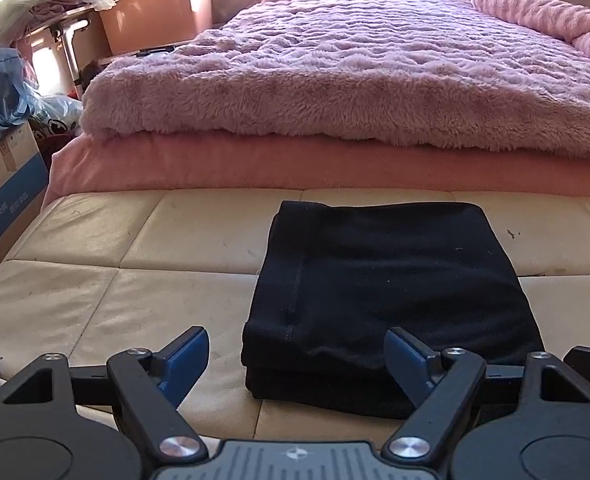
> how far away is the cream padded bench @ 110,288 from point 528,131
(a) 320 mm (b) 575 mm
b
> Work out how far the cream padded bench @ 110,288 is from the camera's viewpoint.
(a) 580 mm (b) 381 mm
b
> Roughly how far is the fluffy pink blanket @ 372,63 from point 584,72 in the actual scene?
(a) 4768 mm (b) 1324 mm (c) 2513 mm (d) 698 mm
d
